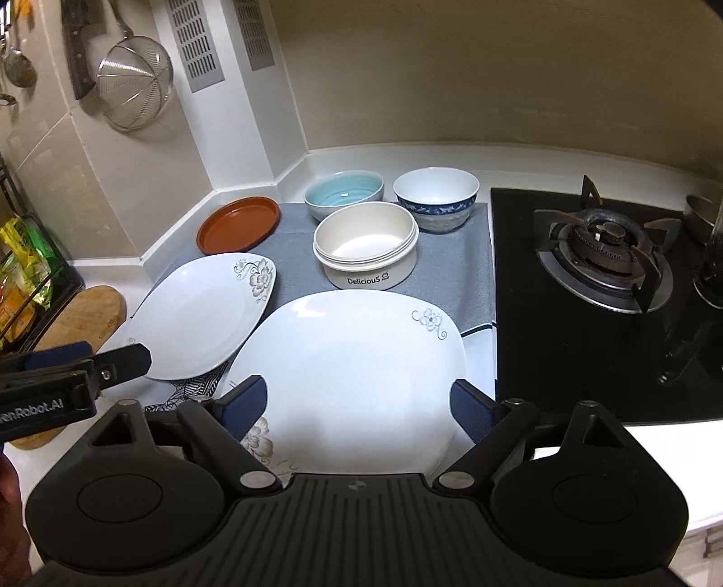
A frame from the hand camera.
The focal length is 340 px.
Measured from the camera, the spot at pixel 493,95 sits behind the spot at pixel 142,103 by 106 mm.
The spot at pixel 609,380 has a depth from the camera of 241 mm.
The spot at pixel 543,40 lies at roughly 365 mm from the camera.
Along the camera's viewing axis, the spot at pixel 136,85 is 341 mm out.
Looking through the camera, the spot at pixel 338,184 is about 519 mm away.
The depth of the spot at pixel 331,308 is 340 mm.
